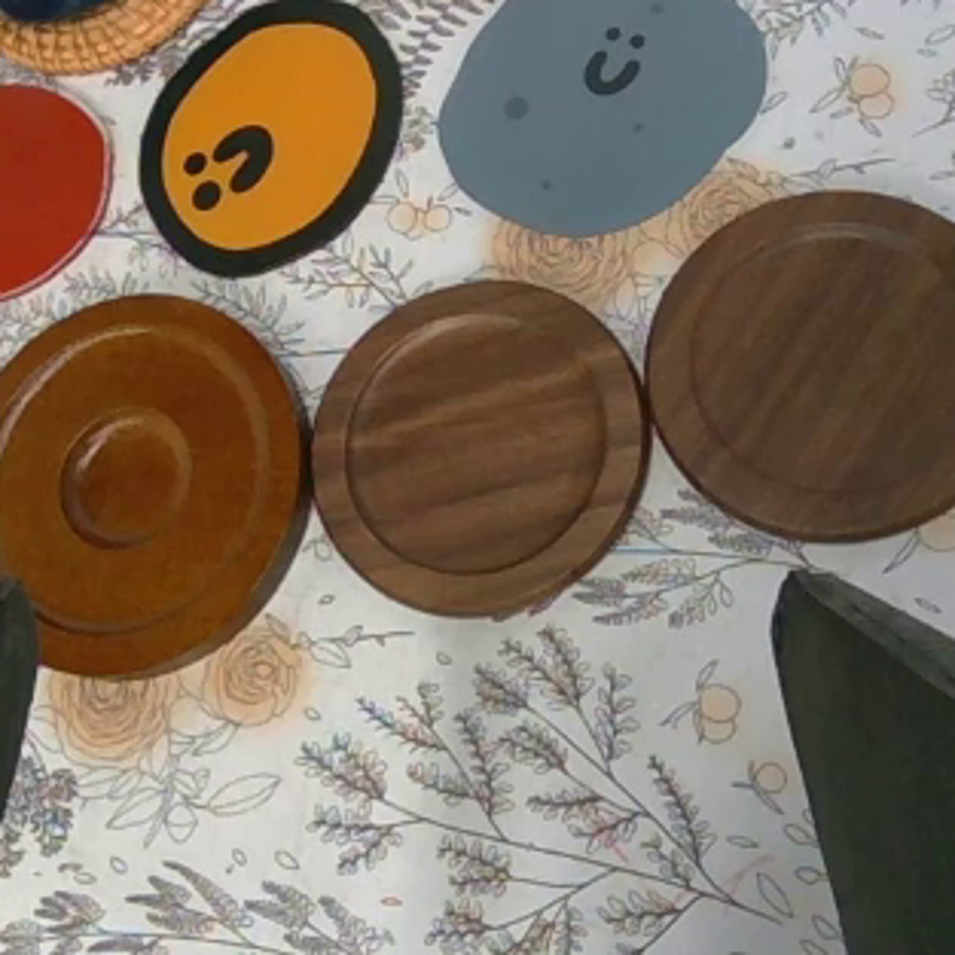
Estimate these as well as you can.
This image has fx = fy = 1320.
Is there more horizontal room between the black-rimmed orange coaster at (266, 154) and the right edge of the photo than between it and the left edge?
yes
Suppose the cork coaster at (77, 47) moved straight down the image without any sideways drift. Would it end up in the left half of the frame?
yes
